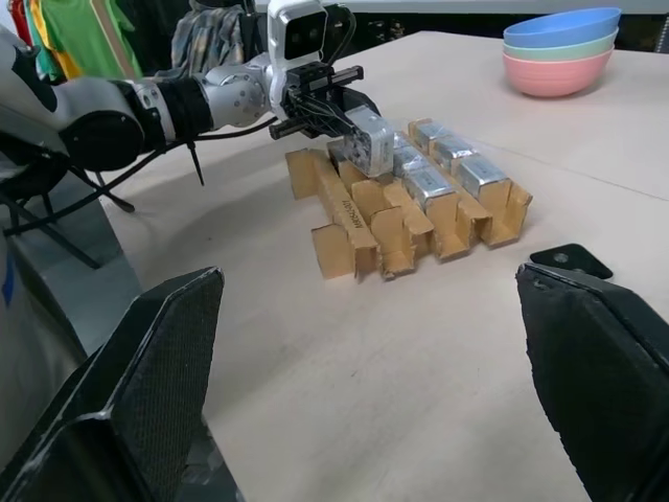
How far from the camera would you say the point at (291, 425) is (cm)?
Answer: 23.9 centimetres
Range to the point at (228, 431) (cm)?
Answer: 24.2 centimetres
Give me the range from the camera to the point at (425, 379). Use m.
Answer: 0.248 metres
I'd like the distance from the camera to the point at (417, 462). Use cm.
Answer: 21.0 centimetres
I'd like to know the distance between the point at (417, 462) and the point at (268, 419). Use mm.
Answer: 89 millimetres
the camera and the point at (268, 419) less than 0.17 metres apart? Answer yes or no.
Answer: no
